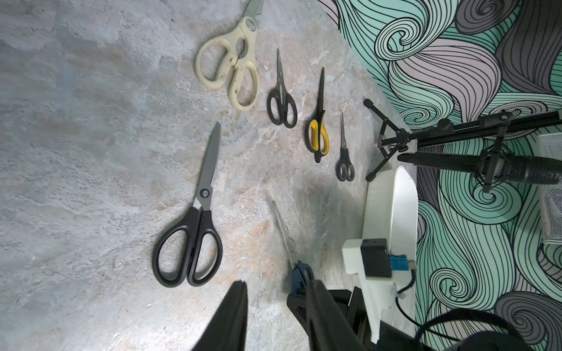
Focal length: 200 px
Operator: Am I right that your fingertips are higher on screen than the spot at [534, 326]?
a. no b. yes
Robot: b
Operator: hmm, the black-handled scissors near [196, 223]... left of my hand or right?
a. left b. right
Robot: a
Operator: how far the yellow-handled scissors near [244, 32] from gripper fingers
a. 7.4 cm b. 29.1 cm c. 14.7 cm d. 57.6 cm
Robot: b
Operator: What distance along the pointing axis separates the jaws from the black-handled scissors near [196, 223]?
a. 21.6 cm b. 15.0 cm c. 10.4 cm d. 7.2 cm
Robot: c
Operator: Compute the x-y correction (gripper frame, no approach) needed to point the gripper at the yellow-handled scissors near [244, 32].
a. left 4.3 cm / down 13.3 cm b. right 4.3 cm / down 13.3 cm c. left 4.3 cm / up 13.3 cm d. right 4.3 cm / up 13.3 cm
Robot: c
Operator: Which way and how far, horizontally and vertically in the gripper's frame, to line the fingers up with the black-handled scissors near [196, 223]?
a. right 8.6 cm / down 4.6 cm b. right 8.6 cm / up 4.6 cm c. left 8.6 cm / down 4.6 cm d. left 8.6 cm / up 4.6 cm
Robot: c
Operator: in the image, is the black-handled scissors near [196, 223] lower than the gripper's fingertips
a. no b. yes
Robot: a
